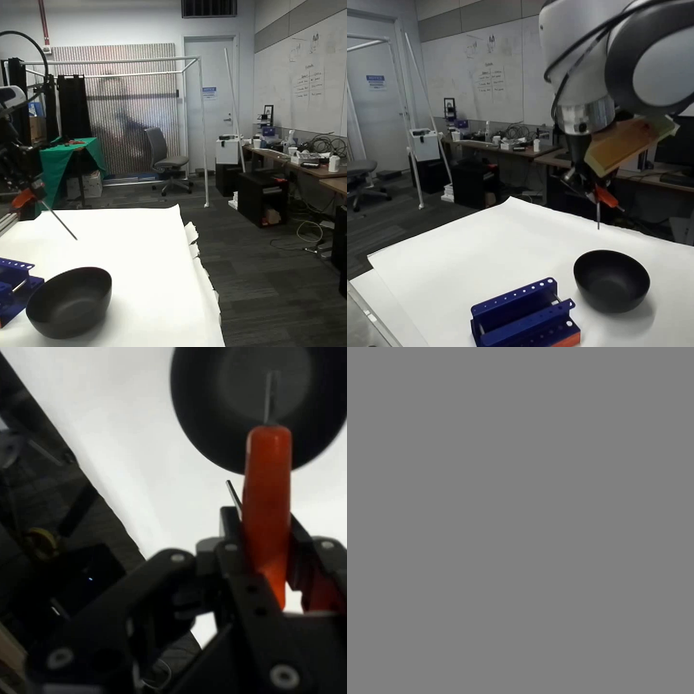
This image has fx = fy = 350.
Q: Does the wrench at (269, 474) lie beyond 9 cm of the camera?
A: Yes.
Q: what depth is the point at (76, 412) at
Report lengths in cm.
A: 53.9
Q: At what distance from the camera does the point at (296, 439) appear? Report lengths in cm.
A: 38.7
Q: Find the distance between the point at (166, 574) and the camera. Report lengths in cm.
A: 11.0
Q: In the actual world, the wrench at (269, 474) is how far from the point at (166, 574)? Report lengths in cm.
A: 6.3
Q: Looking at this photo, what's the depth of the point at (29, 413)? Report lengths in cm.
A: 157.2
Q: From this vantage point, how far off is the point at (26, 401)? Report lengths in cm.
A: 153.9
